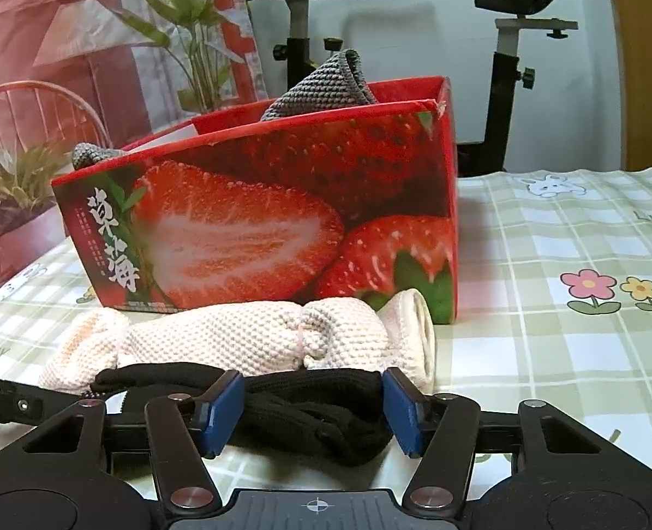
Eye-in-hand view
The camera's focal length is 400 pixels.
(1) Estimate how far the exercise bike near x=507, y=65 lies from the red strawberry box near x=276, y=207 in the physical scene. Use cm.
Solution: My estimate is 87.1 cm.
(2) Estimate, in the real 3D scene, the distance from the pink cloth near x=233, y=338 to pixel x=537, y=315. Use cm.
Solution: Approximately 17.9 cm.
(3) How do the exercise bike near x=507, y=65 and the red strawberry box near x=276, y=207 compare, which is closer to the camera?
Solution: Looks like the red strawberry box.
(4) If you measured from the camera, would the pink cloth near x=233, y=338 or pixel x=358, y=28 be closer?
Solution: Closer: the pink cloth near x=233, y=338
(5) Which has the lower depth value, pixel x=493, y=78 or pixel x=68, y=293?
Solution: Pixel x=68, y=293 sits closer.
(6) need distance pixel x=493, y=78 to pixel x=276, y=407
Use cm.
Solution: About 96.8 cm, straight-line.
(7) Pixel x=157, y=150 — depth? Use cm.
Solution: Somewhere near 23.3 cm.
